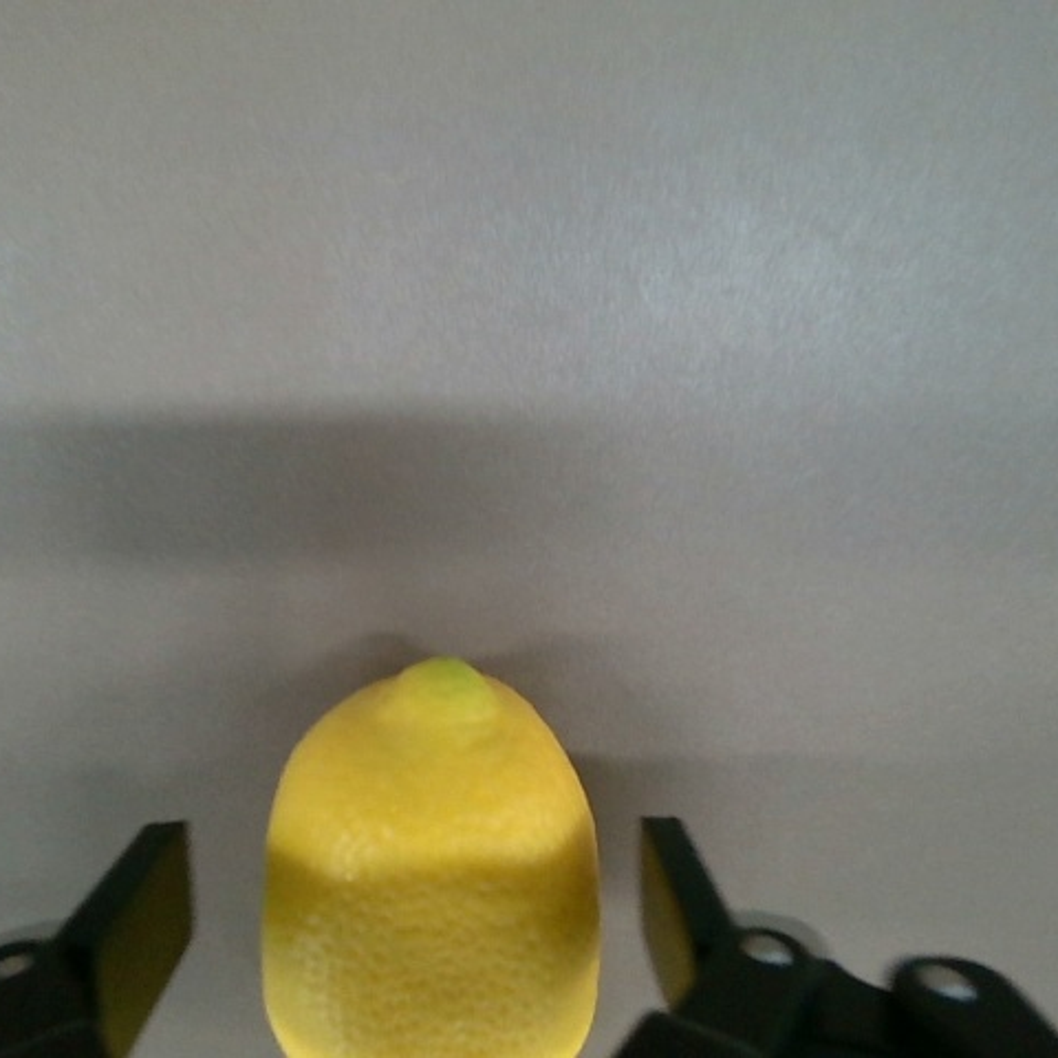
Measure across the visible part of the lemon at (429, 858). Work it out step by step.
Physical size ≈ 5.5 cm
Edge pixels: (267, 858), (596, 858)
Size in pixels = 596 − 267 = 329 px
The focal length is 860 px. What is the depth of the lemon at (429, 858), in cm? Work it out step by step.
Distance = focal length × physical size / size in pixels = 860 × 5.5 / 329 = 14.4 cm
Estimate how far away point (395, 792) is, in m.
0.135
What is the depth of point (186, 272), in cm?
17.1
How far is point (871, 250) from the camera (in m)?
0.166
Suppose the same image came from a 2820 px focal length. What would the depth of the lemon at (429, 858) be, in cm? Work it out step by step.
Distance = focal length × physical size / size in pixels = 2820 × 5.5 / 329 = 47.1 cm
